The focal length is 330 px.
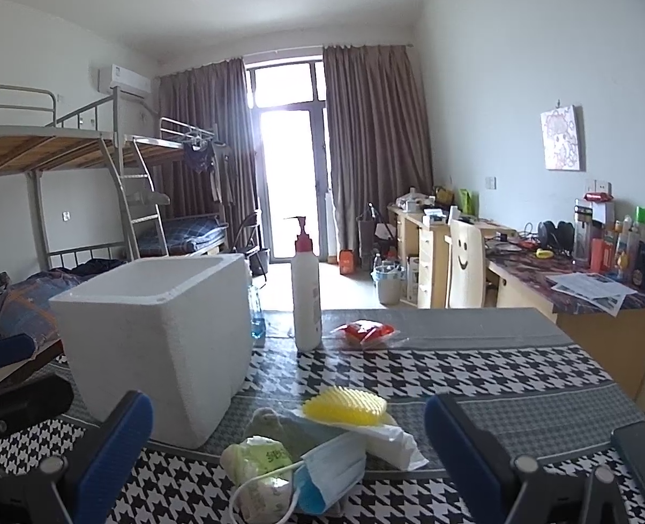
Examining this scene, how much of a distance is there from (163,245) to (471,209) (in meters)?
2.374

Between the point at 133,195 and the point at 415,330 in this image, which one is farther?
the point at 133,195

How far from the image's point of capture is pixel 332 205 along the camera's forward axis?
3.933 metres

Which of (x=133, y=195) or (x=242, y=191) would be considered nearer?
(x=133, y=195)

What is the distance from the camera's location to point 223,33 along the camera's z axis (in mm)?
3210

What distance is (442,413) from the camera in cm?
9.1

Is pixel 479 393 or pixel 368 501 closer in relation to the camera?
pixel 368 501

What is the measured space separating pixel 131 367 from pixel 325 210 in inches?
152.32

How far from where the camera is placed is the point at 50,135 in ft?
3.821

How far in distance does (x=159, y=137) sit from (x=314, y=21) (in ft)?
7.926

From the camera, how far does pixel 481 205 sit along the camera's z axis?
2.331 meters

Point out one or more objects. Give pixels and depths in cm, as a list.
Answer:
- tabletop (474,364): 42.0 cm

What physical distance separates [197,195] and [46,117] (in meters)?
2.206

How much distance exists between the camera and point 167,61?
349.4 cm

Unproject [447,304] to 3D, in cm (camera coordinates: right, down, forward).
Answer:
(62.7, 19.6, 155.4)

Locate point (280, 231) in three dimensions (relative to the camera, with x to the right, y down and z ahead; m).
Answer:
(-0.527, -0.393, 4.133)

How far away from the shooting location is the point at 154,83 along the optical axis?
3.475 metres

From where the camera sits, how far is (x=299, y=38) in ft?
11.177
